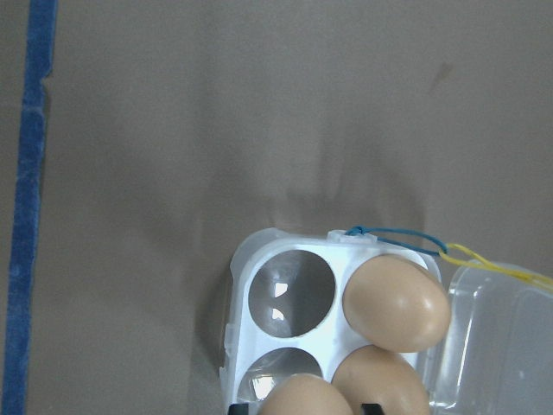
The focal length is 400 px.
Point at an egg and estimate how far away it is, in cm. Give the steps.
Location: (394, 302)
Opposite edges: (349, 281), (447, 329)
Apparent span = √((447 - 349)² + (329 - 281)²) = 109 px
Real span ≈ 4.6 cm
Distance = focal length × real span / apparent span = 400 × 4.6 / 109 = 16.9 cm
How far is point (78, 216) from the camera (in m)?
0.178
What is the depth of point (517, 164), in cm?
24.5
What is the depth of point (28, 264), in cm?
17.5
